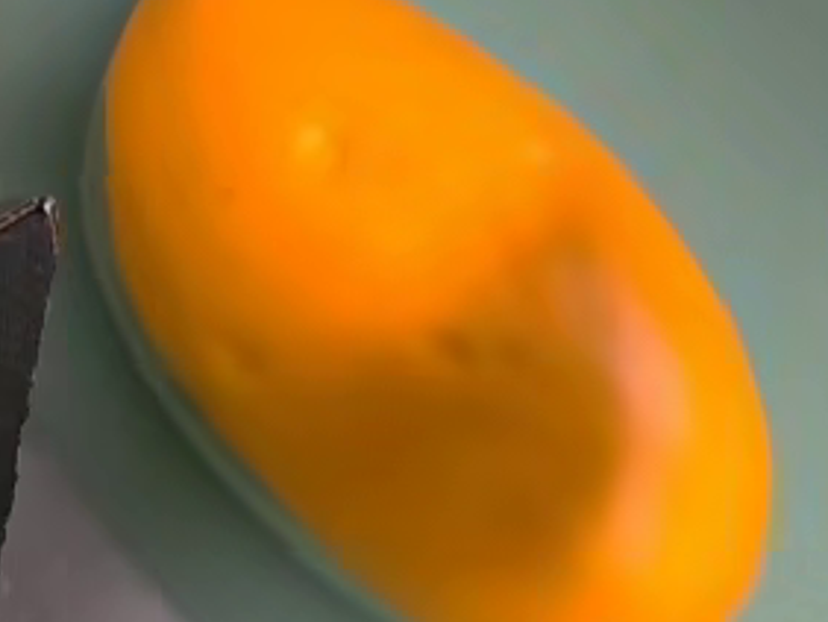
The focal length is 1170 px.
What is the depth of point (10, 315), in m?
0.09
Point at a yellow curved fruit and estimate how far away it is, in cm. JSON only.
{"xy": [403, 283], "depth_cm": 11.9}
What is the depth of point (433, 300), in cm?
11.8
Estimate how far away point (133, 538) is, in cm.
15.3
